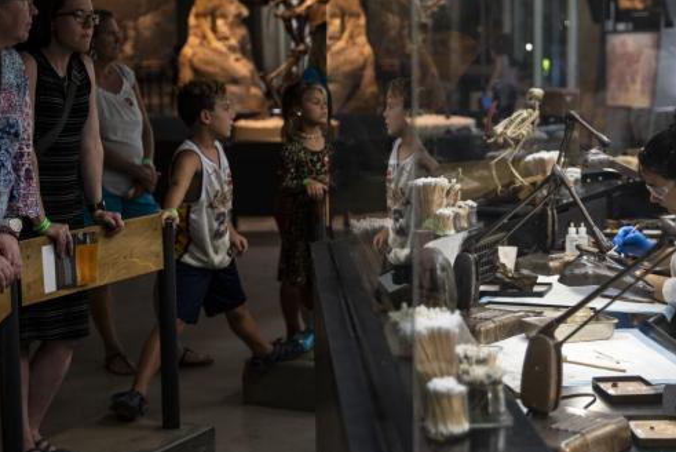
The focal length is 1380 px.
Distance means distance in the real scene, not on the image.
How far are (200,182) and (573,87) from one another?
4.28 m

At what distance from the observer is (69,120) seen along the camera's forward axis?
441cm

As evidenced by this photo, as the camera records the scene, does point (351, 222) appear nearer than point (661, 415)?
No

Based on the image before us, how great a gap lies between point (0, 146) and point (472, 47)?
1.61 metres

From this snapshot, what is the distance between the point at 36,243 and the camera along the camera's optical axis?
158 inches

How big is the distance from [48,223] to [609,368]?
1.72 metres

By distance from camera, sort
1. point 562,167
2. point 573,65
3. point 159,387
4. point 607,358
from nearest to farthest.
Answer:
point 607,358, point 562,167, point 159,387, point 573,65

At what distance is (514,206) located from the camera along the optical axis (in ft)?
15.2

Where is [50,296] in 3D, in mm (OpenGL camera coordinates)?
(-847, -209, -4085)

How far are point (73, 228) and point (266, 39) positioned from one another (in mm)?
11014

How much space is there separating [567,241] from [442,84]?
1.75 meters

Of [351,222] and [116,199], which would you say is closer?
[351,222]

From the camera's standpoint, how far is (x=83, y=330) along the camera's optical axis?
436cm

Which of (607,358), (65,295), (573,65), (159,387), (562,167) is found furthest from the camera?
(573,65)

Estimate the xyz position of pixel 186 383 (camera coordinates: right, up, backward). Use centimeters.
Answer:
(-71, -74, -645)

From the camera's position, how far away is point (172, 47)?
15.8 metres

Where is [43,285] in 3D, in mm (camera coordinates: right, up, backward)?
(-859, -175, -4051)

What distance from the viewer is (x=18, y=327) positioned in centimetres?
387

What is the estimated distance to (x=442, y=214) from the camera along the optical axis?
331 centimetres

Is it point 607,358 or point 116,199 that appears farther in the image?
point 116,199

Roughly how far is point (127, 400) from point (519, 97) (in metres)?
2.18

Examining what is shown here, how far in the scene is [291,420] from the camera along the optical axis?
18.7 ft

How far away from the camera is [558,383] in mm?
2839
